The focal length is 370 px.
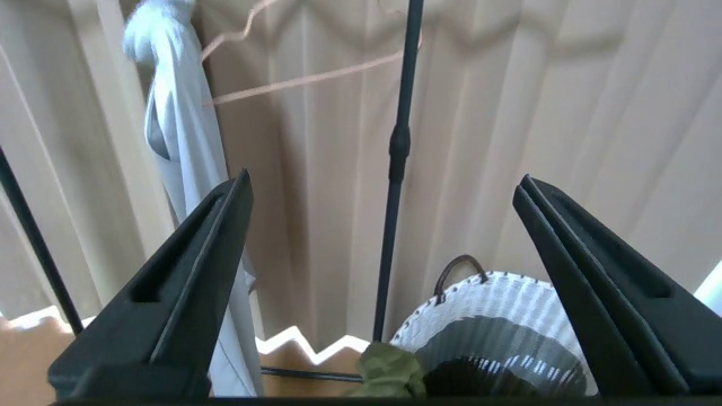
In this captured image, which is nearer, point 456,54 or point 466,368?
point 456,54

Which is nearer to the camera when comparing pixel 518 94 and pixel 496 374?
pixel 518 94

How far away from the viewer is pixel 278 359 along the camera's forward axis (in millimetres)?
1099

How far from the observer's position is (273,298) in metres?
1.077

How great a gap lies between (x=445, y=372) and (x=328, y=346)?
38.5 cm

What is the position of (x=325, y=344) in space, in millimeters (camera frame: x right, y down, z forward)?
(-106, 437, 1127)

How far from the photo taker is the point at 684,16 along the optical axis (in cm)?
58.2

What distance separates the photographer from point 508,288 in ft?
2.601

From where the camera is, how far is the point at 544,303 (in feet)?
2.625

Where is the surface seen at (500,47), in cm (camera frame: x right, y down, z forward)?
(23.5, -26.0, 61.1)

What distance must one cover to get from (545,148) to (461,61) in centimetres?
25.9

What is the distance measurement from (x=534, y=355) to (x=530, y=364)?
3.1 centimetres

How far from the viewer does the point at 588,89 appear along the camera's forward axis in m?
0.662

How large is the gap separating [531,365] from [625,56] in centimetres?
70.1

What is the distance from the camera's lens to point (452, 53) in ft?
1.993

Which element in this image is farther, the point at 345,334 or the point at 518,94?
the point at 345,334

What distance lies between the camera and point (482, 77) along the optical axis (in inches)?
25.07

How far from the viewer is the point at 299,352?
1.124m

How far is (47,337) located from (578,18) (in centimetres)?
156.7

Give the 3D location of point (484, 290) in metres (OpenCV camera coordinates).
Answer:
(0.273, 0.192, 0.801)

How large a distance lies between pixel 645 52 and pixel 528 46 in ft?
0.680
